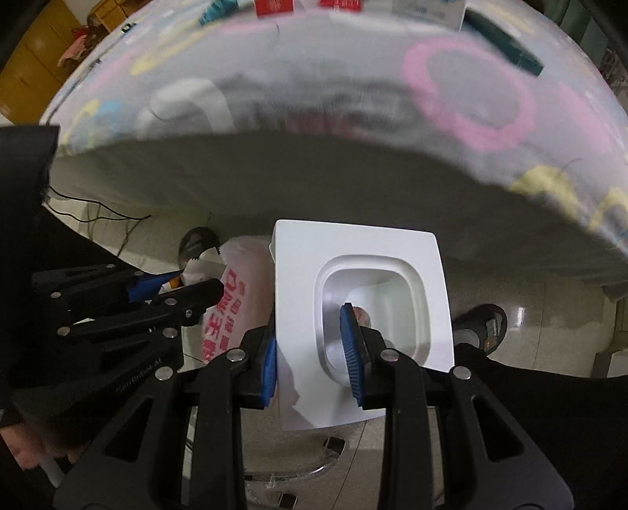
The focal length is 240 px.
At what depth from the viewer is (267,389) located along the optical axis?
2.68 inches

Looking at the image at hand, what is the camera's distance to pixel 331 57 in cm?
11.0

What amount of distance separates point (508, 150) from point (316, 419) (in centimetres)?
17.4

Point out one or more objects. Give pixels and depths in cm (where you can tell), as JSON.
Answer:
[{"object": "blue packet", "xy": [427, 8]}, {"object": "white moulded plastic tray", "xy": [353, 255], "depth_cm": 11.6}, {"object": "red box", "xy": [274, 5]}, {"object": "bag", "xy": [232, 309], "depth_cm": 37.0}, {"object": "dark box", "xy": [506, 42]}, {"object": "wrapper", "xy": [196, 267], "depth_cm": 15.1}]

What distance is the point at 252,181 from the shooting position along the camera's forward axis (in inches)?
8.90

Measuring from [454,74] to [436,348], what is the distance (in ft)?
0.529

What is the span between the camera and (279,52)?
115 millimetres

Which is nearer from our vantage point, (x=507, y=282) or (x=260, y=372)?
(x=260, y=372)

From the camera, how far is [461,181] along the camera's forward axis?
0.123 metres

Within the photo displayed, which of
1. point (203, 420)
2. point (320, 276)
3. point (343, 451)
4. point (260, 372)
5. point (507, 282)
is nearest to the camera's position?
point (203, 420)

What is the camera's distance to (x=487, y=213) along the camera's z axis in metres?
0.153

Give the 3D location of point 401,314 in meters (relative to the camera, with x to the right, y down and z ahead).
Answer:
(0.049, 0.035, 0.126)

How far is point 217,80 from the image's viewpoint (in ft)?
0.392

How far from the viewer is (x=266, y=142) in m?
0.148

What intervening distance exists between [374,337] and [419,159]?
0.101 m

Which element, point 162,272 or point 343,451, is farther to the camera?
point 162,272

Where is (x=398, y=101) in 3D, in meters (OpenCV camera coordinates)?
(0.046, -0.083, 0.108)

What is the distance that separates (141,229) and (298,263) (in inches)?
29.72
